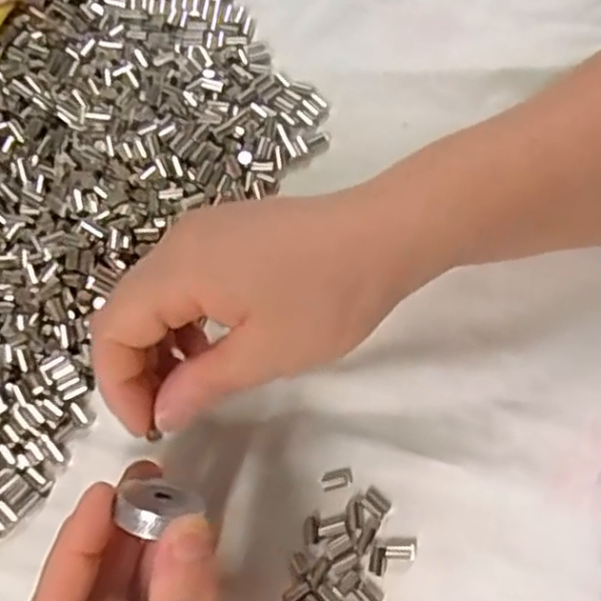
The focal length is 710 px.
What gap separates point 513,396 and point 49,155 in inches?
9.49

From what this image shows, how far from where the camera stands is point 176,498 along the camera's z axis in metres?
0.245

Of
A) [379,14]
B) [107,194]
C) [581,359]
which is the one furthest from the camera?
[379,14]

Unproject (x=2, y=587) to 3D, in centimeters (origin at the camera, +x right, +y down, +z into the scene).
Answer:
(-11.6, 11.3, 29.8)

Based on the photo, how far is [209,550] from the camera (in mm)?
225

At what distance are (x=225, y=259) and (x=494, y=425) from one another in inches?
5.25

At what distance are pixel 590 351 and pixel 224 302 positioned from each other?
6.27 inches

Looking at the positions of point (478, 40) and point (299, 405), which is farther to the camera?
point (478, 40)

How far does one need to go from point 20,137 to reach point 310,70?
0.142 m

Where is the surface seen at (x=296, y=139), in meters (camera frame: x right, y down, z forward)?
(-0.001, -0.078, 0.347)

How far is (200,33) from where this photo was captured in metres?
0.379

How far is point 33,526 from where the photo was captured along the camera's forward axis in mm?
303

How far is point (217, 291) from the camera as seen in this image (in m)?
0.231

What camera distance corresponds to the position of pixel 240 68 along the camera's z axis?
0.366 m

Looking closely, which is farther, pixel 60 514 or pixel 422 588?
pixel 60 514

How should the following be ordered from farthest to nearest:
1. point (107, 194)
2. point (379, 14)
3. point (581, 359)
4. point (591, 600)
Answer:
1. point (379, 14)
2. point (107, 194)
3. point (581, 359)
4. point (591, 600)

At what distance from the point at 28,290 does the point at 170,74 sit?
125 millimetres

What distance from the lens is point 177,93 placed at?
1.162ft

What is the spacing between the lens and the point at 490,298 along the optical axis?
30.9cm

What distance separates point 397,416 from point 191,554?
105 mm

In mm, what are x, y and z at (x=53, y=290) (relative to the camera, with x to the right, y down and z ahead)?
(-105, -5, 322)

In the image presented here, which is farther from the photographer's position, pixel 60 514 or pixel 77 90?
pixel 77 90

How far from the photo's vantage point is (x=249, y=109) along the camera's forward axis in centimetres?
35.2
